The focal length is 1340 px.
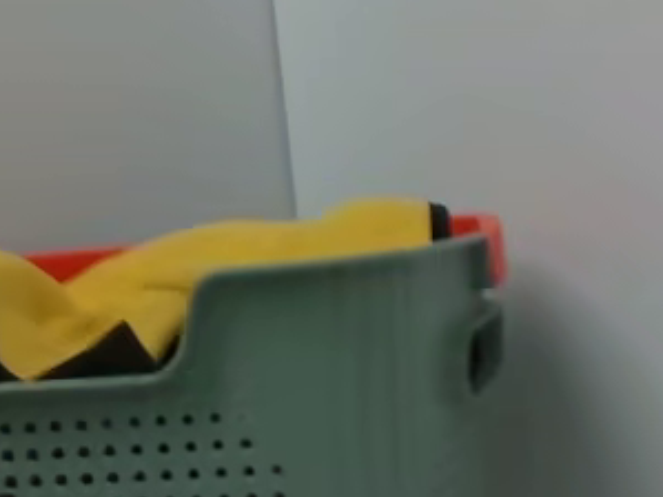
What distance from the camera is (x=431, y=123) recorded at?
2.493ft

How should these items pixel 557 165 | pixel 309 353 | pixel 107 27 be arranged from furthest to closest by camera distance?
1. pixel 107 27
2. pixel 557 165
3. pixel 309 353

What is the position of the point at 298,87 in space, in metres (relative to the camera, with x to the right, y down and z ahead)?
(-0.022, -0.103, 0.872)

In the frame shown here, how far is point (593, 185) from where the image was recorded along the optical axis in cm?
65.6

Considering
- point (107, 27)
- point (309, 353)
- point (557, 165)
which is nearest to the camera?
point (309, 353)

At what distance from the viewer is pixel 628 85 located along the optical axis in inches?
24.71

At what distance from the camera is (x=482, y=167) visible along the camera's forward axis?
2.379ft

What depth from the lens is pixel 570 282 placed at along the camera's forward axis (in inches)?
26.60

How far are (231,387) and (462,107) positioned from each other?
0.31 metres

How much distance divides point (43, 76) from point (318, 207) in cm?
19.3

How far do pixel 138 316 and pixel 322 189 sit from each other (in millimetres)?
354

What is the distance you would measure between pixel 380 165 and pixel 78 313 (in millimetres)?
260

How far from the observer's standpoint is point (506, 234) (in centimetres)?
71.4

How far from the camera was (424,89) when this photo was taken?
762 mm

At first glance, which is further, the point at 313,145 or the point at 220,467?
the point at 313,145

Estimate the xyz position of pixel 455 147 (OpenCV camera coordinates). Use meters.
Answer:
(0.068, -0.055, 0.742)

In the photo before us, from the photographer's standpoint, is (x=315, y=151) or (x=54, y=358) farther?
(x=315, y=151)

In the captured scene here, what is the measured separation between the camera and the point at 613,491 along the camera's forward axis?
2.186 feet

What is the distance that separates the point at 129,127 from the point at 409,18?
0.610 feet

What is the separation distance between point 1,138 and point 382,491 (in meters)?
0.40

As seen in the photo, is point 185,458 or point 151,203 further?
point 151,203

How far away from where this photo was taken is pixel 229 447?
1.553 ft

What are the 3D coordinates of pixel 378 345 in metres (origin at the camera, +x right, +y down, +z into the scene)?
(0.016, 0.034, 0.472)
